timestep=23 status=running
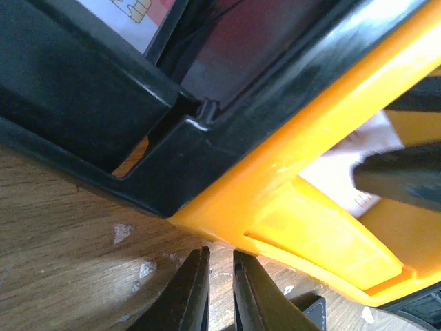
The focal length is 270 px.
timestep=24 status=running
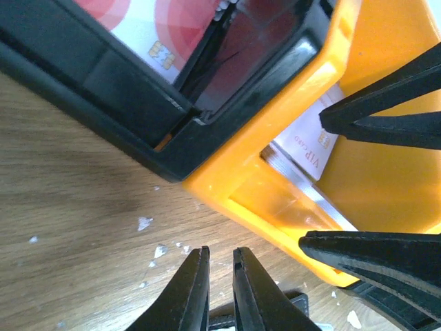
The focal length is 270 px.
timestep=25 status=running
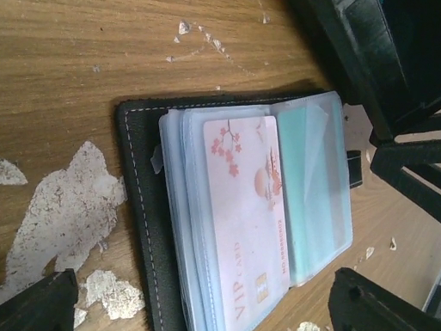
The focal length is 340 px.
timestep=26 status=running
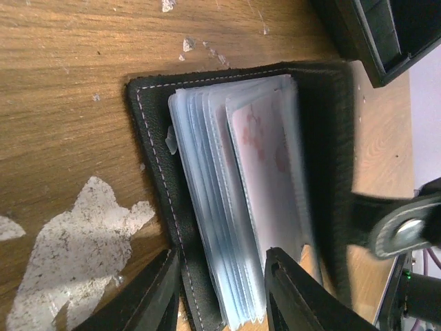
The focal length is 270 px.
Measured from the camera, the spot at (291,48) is 16.5 cm away.
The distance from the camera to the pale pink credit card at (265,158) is 9.8 cm.
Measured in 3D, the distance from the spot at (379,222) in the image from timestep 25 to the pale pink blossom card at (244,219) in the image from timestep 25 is 21.3 cm.
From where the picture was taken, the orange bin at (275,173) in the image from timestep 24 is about 10.6 cm away.
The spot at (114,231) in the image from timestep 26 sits 8.2 cm from the camera.
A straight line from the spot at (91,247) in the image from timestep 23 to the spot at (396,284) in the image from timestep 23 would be 11.0 cm long.
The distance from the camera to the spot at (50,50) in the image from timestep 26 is 6.9 cm.
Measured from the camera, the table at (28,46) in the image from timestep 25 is 8.8 cm away.
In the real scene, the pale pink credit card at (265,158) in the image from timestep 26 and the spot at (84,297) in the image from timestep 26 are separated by 7.2 cm, point to point.
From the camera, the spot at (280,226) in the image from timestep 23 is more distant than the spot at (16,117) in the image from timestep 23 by 2.6 cm.
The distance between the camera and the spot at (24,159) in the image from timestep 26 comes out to 6.5 cm.
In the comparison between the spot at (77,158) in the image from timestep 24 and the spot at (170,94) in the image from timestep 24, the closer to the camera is the spot at (170,94) in the image from timestep 24.
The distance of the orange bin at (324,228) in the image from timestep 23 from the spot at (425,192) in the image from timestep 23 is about 3.3 cm.
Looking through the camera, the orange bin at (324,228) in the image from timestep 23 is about 7.2 cm away.
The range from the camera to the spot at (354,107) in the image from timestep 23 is 4.6 cm.
